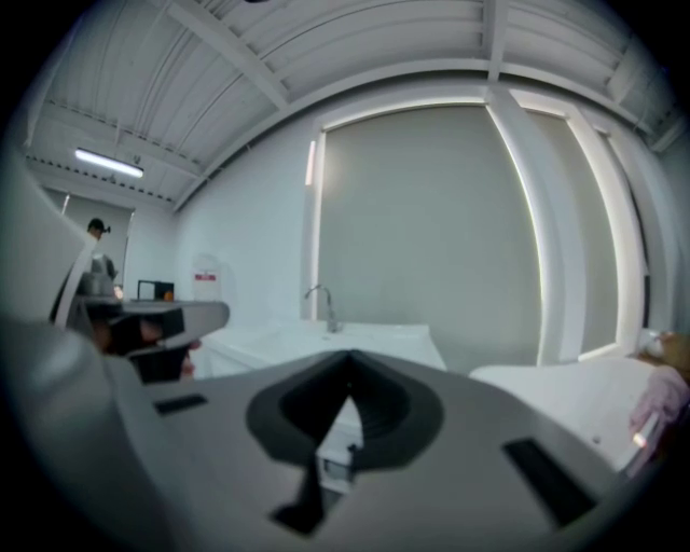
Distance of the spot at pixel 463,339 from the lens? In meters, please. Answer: approximately 0.795 m
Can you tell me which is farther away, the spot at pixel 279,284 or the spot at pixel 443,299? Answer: the spot at pixel 279,284
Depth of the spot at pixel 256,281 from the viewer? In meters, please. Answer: approximately 1.224 m
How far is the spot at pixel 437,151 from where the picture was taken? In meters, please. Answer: approximately 0.910 m
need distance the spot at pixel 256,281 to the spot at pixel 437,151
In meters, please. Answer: approximately 1.700 m
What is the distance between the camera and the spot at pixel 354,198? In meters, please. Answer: approximately 1.131 m
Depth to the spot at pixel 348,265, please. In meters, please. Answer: approximately 1.108 m
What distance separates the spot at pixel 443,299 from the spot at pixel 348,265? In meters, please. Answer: approximately 0.636 m
